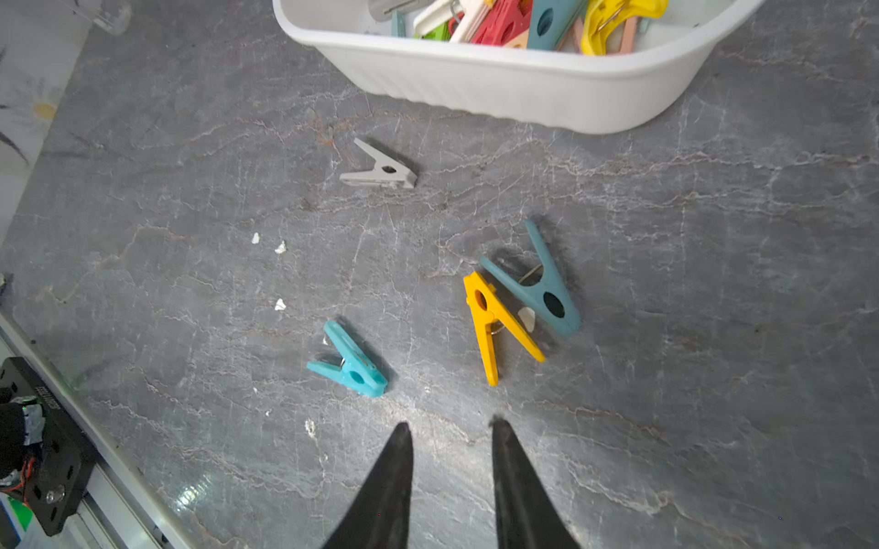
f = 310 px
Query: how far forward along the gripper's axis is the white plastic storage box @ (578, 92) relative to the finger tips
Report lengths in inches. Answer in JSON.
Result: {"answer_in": 3.3}
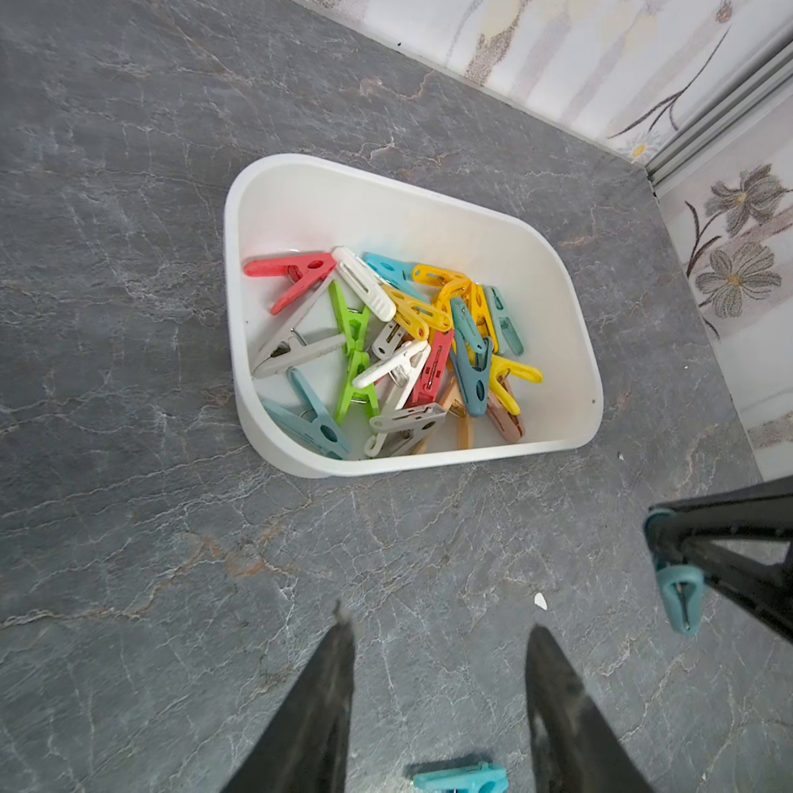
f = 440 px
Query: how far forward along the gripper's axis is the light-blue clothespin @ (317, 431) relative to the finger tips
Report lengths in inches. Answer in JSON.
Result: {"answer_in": 5.8}
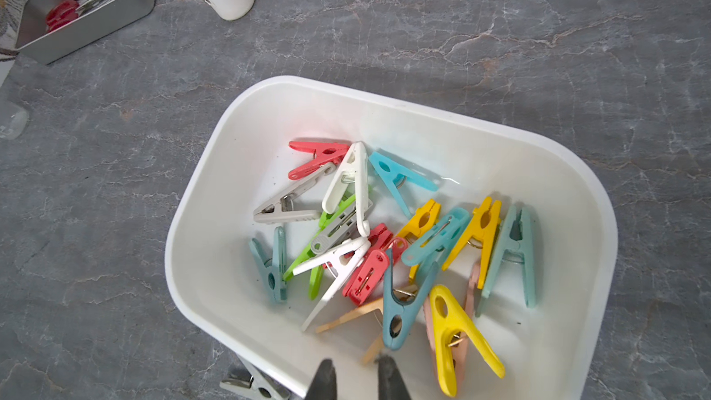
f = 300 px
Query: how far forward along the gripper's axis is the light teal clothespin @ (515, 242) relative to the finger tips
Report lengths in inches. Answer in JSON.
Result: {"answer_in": 3.9}
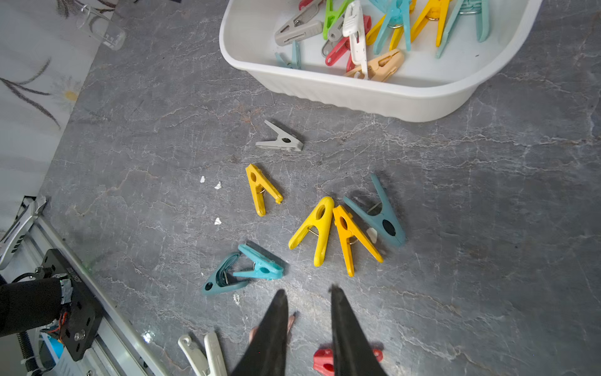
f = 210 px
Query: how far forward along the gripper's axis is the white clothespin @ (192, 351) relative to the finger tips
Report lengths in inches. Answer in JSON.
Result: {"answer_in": 2.6}
